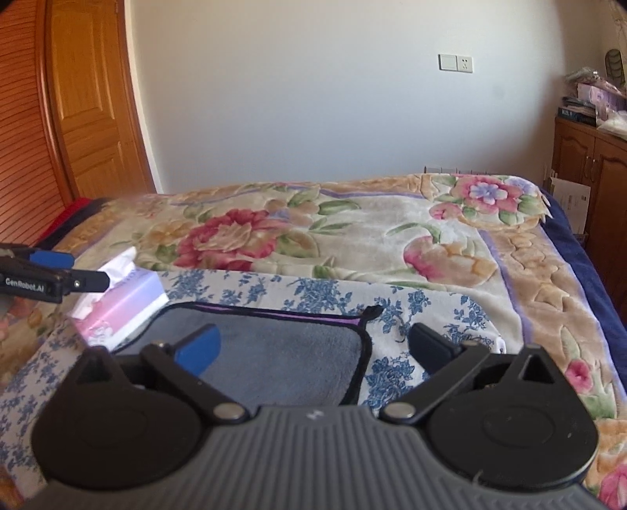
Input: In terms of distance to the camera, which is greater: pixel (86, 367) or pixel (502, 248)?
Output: Pixel (502, 248) is further.
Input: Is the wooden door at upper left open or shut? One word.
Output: Shut
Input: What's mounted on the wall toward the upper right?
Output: white switch and socket plates
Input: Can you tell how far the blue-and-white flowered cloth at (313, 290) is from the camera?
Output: Roughly 0.403 m from the viewpoint.
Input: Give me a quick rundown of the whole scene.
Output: A bedroom with a bed under a floral cover, with a blue-and-white flowered cloth and a grey dark-edged fabric piece on top. A gripper at the left is by a pink and white tissue pack, and black robot hardware fills the bottom of the frame. Behind the bed are a plain pale wall, a wooden door on the left and a wooden cabinet on the right.
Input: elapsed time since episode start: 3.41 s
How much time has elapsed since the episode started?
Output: 3.41 s
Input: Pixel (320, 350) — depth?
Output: Looks like 0.302 m.
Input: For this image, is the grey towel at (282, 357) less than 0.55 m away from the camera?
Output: yes
